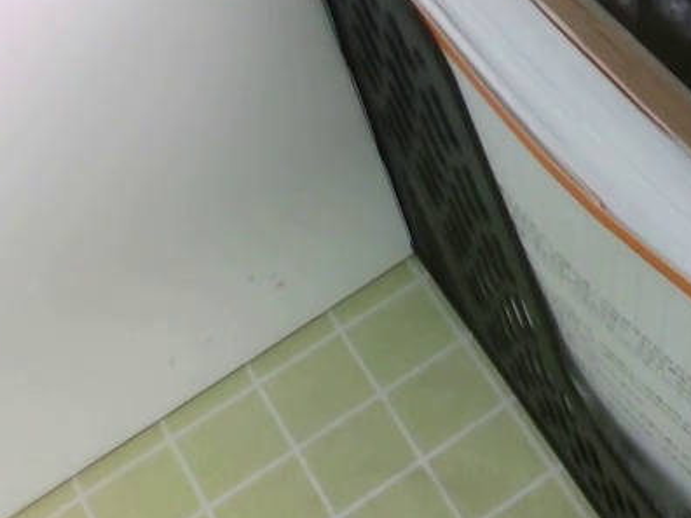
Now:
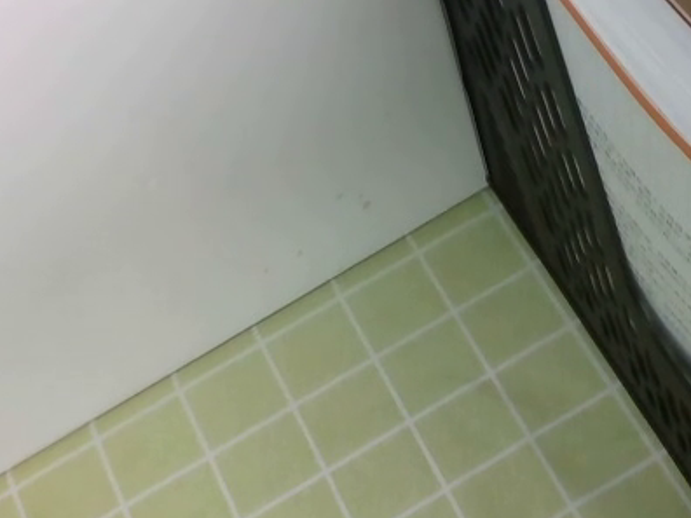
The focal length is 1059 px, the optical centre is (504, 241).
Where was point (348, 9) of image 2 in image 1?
[250, 81]
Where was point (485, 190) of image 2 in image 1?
[411, 258]
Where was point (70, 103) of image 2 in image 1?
out of view
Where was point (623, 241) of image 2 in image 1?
[563, 326]
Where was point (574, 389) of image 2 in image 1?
[514, 474]
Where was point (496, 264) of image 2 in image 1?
[424, 339]
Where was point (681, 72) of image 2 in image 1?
[626, 155]
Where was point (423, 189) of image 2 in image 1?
[342, 263]
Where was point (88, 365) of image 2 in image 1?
out of view
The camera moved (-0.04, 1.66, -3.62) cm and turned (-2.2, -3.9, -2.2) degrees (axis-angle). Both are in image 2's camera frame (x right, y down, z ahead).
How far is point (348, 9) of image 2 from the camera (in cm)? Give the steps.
Same point in image 1: (250, 81)
Lens distortion: small
Corrected for the turn = (250, 81) rotated by (2.2, 3.9, 2.2) degrees = (331, 33)
Shift in y = 33 - 9 = 24 px
Pixels from centre = 33 - 241 = -208 px
Depth = (focal length * move down - pixels from centre * move ahead) / shift = (1059 * 1.66 - (-208) * (-3.62)) / 24 = (1757.94 - 752.96) / 24 = 1004.98 / 24 = 41.9 cm
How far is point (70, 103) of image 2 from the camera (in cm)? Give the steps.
Same point in image 1: out of view, so can't triangulate
Estimated depth: about 38.1 cm
